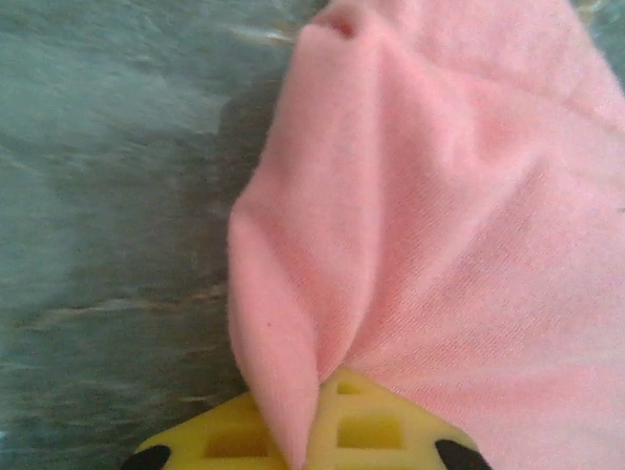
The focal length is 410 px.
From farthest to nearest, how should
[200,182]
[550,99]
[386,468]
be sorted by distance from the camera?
1. [550,99]
2. [200,182]
3. [386,468]

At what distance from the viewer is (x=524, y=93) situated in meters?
0.107

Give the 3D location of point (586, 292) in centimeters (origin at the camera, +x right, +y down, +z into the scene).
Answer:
(7.3, 1.5, 11.1)

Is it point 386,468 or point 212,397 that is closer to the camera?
point 386,468

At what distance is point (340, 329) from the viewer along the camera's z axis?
0.087 meters

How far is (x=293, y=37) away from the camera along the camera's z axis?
87 mm

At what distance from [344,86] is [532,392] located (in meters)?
0.094

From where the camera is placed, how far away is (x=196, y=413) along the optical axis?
0.295ft

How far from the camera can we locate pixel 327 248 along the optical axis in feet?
0.280

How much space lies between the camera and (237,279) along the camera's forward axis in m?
0.079

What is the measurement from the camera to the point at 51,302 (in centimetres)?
7.6

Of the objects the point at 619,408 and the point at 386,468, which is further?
the point at 619,408

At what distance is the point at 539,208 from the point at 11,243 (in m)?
0.114

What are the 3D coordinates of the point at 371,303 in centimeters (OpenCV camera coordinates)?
(1.3, 1.5, 9.1)

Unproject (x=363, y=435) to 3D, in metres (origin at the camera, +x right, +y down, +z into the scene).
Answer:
(0.009, 0.035, 0.071)

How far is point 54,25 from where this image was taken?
71 millimetres

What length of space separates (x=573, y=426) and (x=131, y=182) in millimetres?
135

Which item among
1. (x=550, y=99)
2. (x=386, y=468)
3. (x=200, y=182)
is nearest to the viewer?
(x=386, y=468)

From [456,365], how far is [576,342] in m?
0.039

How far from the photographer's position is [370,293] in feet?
0.296

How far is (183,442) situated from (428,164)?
0.234 ft

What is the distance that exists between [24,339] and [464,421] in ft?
0.336

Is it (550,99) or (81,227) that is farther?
(550,99)
